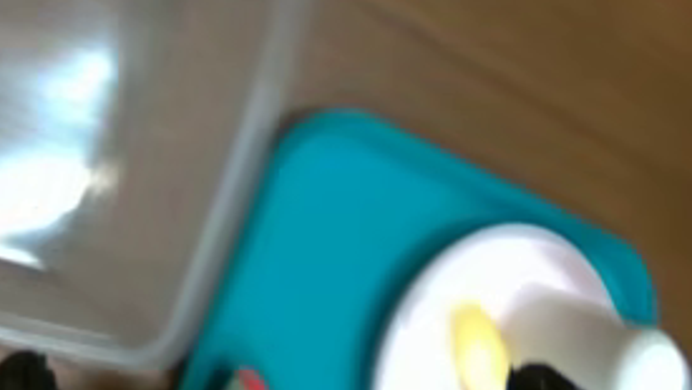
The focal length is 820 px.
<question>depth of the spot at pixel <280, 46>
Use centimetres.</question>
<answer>Maybe 29.6 centimetres.</answer>
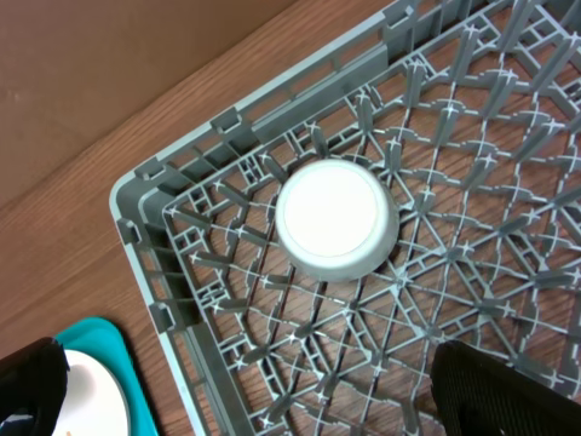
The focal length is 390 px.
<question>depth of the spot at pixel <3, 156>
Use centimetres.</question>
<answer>Maybe 47.4 centimetres.</answer>
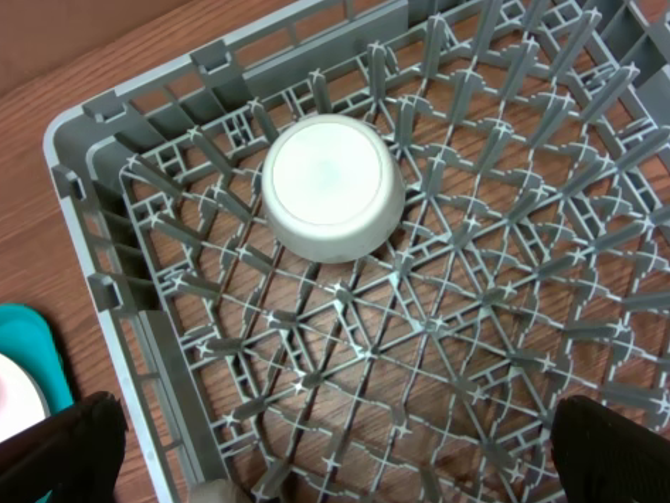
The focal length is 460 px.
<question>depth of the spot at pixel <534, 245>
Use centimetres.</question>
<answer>Maybe 39.2 centimetres.</answer>
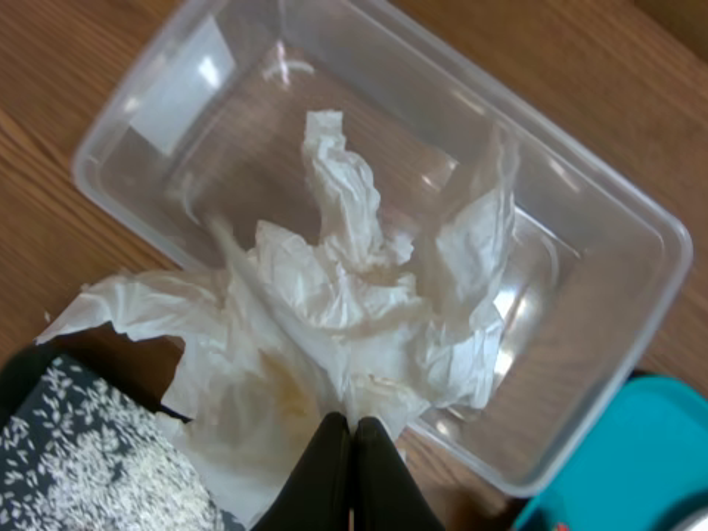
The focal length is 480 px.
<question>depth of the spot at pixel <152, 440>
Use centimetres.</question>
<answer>Maybe 33.8 centimetres.</answer>
